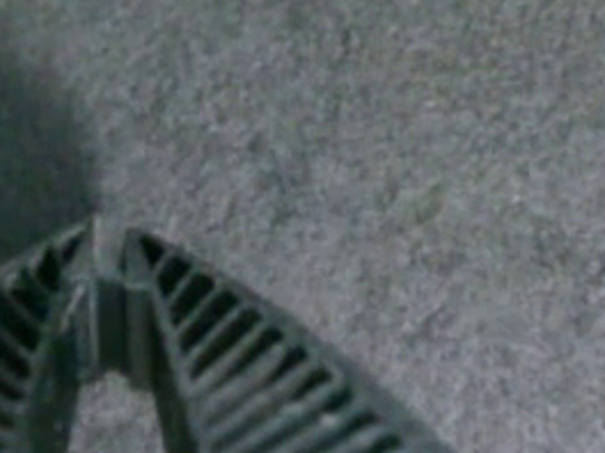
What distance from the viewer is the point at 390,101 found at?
5.89 inches

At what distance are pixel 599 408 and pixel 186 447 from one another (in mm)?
87

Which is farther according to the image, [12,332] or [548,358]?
[548,358]

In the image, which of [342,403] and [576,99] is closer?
[342,403]

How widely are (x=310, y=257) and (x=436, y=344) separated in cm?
2.3

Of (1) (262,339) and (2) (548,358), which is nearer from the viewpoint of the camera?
(1) (262,339)

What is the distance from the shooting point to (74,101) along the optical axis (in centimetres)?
14.1

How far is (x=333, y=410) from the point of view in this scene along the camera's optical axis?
0.095 metres

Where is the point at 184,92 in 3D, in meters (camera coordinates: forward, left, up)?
(0.144, 0.016, 0.019)

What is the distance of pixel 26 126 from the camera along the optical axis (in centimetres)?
14.1

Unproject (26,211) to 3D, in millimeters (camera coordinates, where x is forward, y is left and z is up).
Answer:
(143, 38, 2)

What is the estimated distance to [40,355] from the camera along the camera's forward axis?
0.103 metres

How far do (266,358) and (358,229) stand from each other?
0.177 feet

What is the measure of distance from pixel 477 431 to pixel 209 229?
5.0 cm

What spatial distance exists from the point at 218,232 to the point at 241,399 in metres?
0.055

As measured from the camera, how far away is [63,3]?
13.9cm

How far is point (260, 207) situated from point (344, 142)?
1.5 cm

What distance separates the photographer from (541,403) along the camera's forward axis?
162mm

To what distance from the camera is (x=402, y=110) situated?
0.493 feet

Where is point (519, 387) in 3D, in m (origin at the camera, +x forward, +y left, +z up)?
(0.161, -0.032, -0.023)

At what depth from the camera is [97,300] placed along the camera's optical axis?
0.126 meters
